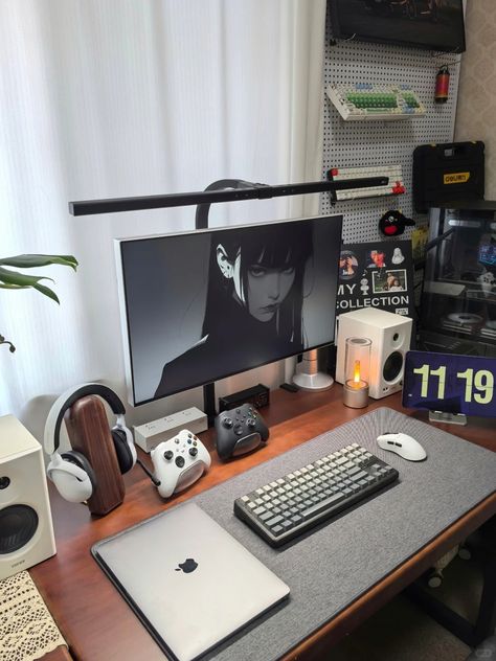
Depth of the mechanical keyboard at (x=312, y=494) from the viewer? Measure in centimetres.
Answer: 139.5 centimetres.
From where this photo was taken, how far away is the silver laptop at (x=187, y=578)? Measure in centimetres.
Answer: 122.3 centimetres.
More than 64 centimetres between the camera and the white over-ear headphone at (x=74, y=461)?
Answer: Yes.
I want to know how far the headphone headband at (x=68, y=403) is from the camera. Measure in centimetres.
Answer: 134.7 centimetres.
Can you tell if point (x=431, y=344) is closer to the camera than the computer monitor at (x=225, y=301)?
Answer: No.
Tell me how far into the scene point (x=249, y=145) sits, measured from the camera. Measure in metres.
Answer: 1.750 metres.
